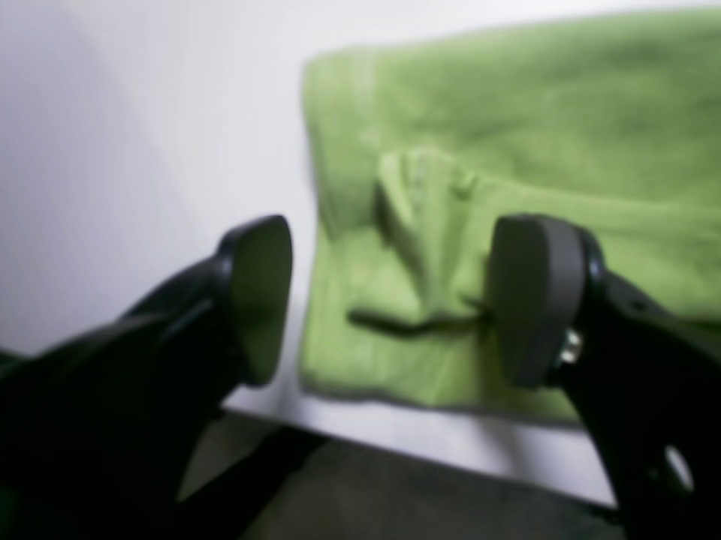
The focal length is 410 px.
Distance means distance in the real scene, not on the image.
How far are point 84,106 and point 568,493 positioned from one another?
260mm

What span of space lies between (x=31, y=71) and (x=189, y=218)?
0.361ft

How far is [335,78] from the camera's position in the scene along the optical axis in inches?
5.61

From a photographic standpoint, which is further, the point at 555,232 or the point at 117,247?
the point at 117,247

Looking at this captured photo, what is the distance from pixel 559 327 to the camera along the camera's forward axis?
0.07 m

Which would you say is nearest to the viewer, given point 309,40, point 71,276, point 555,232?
point 555,232

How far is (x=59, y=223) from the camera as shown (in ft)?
0.70

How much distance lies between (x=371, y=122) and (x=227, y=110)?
66mm

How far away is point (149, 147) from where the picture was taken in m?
0.19

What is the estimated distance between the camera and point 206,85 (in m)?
0.17

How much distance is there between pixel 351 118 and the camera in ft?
0.47

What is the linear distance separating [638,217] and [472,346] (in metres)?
0.07

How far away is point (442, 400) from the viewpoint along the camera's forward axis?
0.493ft

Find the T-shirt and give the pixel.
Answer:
(428, 248)

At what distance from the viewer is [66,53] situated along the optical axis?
0.647ft

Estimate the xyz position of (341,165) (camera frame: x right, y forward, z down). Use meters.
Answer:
(-0.006, 0.147, -0.037)

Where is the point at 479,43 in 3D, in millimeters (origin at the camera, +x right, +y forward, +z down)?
(38, 126, -71)

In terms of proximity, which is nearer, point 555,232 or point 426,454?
point 555,232
